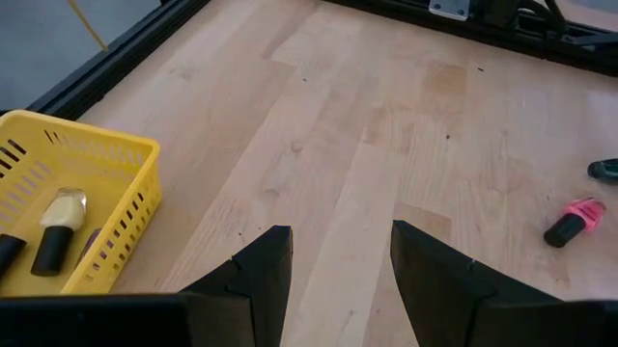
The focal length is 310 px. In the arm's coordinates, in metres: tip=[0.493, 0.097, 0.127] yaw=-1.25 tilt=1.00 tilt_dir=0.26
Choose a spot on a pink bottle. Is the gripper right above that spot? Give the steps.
Pink bottle: at (575, 221)
Spot straight below the gripper: (311, 318)
Offset right in the picture ≈ 0.212 m
Offset up in the picture ≈ 0.070 m
Picture right, in the arm's axes = (cos(yaw), sin(yaw)) = (cos(-1.25), sin(-1.25)) = (0.315, -0.949)
Picture up, in the arm's axes = (-sin(yaw), cos(yaw)) = (0.949, 0.315)
Move = offset right × picture right + offset up × picture up = 0.212 × (0.315, -0.949) + 0.070 × (0.949, 0.315) = (0.133, -0.179) m
Goal = tip + move = (0.493, 0.097) + (0.133, -0.179) = (0.626, -0.082) m
Distance to move = √(0.133² + (-0.179)²) = 0.223 m
Lined up (within 0.02 m)? 0.223 ≥ 0.02, so no
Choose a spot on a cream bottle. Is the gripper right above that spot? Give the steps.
Cream bottle: at (58, 221)
Spot straight below the gripper: (311, 318)
Offset right in the picture ≈ -0.176 m
Offset up in the picture ≈ 0.054 m
Picture right, in the arm's axes = (cos(yaw), sin(yaw)) = (cos(-1.25), sin(-1.25)) = (0.315, -0.949)
Picture up, in the arm's axes = (-sin(yaw), cos(yaw)) = (0.949, 0.315)
Move = offset right × picture right + offset up × picture up = -0.176 × (0.315, -0.949) + 0.054 × (0.949, 0.315) = (-0.004, 0.184) m
Goal = tip + move = (0.493, 0.097) + (-0.004, 0.184) = (0.489, 0.281) m
Distance to move = √((-0.004)² + 0.184²) = 0.184 m
Lined up (within 0.02 m)? 0.184 ≥ 0.02, so no
